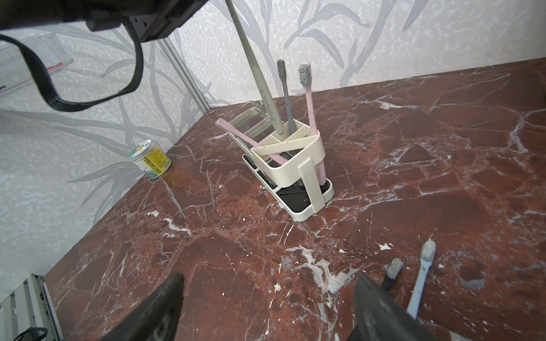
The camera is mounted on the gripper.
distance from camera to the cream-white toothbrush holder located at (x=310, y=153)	0.242 meters.
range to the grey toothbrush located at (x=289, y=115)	0.281 meters.
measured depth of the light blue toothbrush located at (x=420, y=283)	0.198 meters.
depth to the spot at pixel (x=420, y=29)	0.397 meters.
